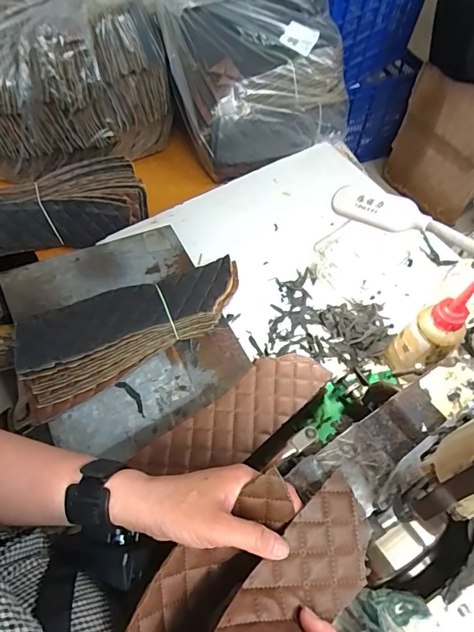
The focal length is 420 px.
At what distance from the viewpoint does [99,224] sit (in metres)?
0.678

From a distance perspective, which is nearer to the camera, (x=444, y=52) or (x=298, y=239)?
(x=298, y=239)

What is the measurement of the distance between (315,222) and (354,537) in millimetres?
477

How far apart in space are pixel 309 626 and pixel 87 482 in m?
0.182

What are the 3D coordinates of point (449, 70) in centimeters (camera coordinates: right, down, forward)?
(67.3, -76.7, 141.6)

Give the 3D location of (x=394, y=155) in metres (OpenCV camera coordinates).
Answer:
(0.623, -0.623, 1.734)

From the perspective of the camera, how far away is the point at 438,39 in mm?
1406

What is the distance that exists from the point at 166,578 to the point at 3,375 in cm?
79.7

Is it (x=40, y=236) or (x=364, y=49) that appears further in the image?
(x=364, y=49)

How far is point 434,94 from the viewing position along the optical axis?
1518mm

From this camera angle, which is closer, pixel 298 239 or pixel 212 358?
pixel 212 358

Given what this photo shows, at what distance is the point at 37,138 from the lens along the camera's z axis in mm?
703

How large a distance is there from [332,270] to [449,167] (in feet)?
4.141

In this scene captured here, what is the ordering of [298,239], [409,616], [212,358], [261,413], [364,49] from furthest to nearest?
[364,49]
[298,239]
[212,358]
[261,413]
[409,616]

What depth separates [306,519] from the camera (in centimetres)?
30.5

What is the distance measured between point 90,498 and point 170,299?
27.1 cm

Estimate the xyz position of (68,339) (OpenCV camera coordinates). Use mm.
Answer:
(-199, 31, 489)

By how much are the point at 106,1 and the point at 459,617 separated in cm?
86.0

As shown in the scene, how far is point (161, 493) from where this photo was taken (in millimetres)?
290

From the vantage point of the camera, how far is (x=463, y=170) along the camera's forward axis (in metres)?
1.547

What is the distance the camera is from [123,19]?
643 mm

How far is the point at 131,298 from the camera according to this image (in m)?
0.508

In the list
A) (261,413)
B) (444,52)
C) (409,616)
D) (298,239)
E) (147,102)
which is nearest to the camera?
(409,616)
